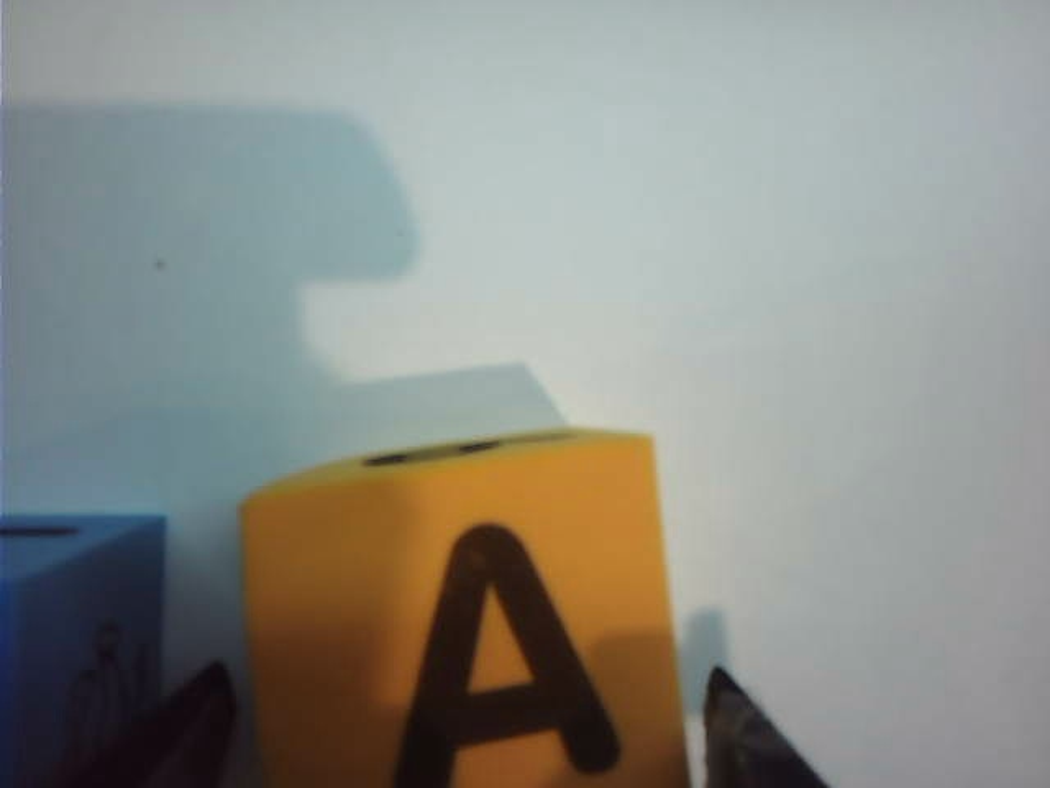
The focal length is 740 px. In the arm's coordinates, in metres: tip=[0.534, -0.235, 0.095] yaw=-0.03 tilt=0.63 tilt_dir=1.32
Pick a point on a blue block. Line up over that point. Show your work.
Blue block: at (82, 578)
Spot straight below the gripper: (466, 694)
Error right in the image ≈ -0.049 m
Error up in the image ≈ 0.013 m
Image right, in the arm's axes = (cos(yaw), sin(yaw)) = (cos(-0.03), sin(-0.03)) = (1.000, -0.030)
Image up, in the arm's axes = (-sin(yaw), cos(yaw)) = (0.030, 1.000)
Move = error right × image right + error up × image up = -0.049 × (1.000, -0.030) + 0.013 × (0.030, 1.000) = (-0.049, 0.014) m
Goal = tip + move = (0.534, -0.235) + (-0.049, 0.014) = (0.485, -0.221) m
Distance to move = √((-0.049)² + 0.014²) = 0.051 m
Lined up before moving (within 0.02 m)? 0.051 ≥ 0.02, so no
